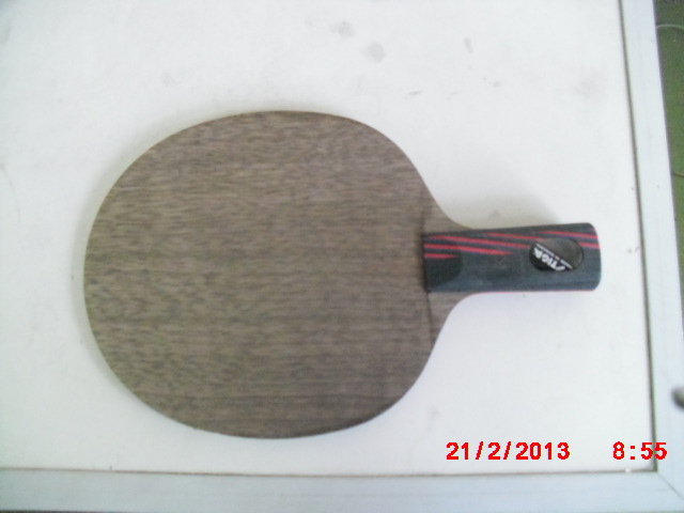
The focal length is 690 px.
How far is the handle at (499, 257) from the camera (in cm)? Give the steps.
Edges: (421, 260), (600, 255)
True size: about 8.3 cm
Size in pixels = sqrt((600 - 421)^2 + (260 - 255)^2) = 179 px
Depth = focal length * true size / size in pixels = 690 * 8.3 / 179 = 32.0 cm
